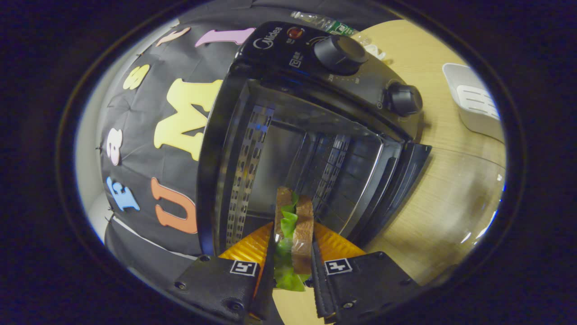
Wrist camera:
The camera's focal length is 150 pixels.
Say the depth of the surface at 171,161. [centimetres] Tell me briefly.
The surface at 171,161 appears at a camera distance of 45.6 centimeters.
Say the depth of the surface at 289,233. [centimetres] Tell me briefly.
The surface at 289,233 appears at a camera distance of 9.8 centimeters.
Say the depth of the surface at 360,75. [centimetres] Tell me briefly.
The surface at 360,75 appears at a camera distance of 6.8 centimeters.
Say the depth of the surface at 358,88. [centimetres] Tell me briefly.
The surface at 358,88 appears at a camera distance of 7.2 centimeters.
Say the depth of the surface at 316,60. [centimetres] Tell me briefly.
The surface at 316,60 appears at a camera distance of 6.1 centimeters.
